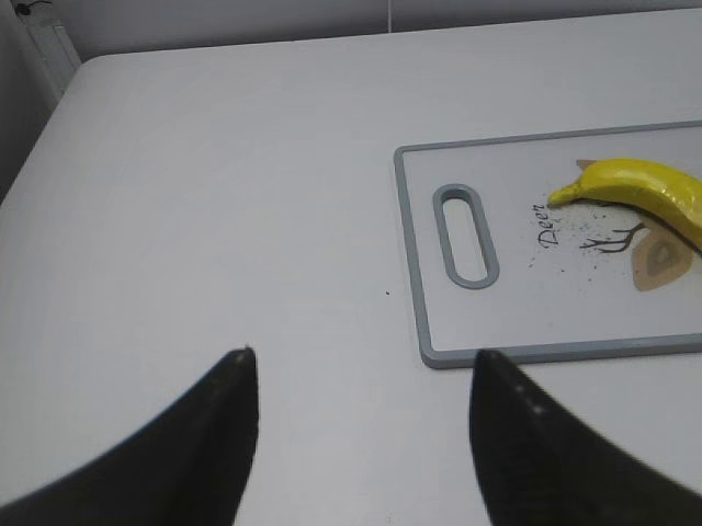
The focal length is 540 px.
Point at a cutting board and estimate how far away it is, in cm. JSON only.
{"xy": [522, 278], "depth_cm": 40.2}
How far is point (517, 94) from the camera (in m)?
0.554
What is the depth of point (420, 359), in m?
0.372
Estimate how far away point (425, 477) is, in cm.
32.3
